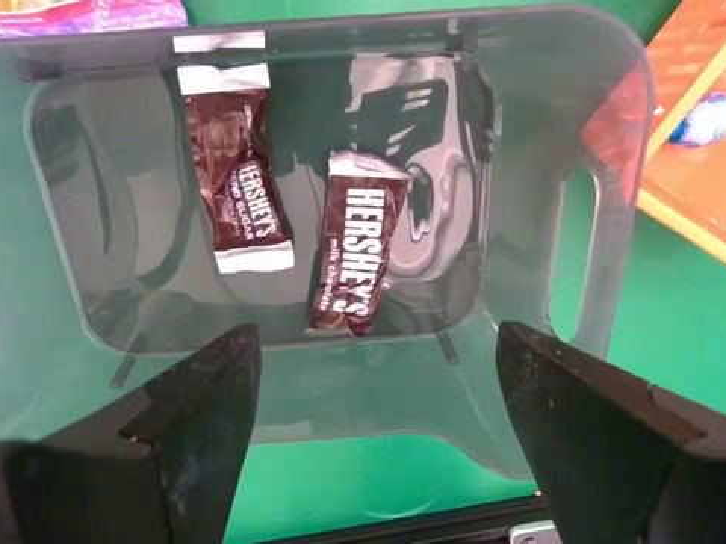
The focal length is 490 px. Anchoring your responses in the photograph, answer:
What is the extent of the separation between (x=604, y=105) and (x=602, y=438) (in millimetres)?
88

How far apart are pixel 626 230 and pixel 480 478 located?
0.617ft

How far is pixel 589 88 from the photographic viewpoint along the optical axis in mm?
130

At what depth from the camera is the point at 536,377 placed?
0.305 feet

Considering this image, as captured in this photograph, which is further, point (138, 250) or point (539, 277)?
point (138, 250)

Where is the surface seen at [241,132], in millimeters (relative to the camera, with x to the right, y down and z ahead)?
(-43, -49, 171)

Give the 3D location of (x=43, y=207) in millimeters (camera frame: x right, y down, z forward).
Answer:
(-127, -25, 186)

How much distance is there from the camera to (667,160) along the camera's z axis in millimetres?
208

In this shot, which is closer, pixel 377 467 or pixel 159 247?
pixel 159 247

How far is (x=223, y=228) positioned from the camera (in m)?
0.184

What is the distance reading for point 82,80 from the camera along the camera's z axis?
17.1 cm

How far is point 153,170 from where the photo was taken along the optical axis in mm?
187

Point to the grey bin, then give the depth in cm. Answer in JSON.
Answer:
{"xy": [601, 198], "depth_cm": 13.7}

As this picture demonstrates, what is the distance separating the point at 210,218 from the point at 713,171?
20.4 centimetres

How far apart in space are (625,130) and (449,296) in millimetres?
113

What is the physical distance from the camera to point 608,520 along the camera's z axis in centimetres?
7.5

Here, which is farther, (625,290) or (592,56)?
(625,290)

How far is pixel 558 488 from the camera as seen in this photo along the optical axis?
0.087 m
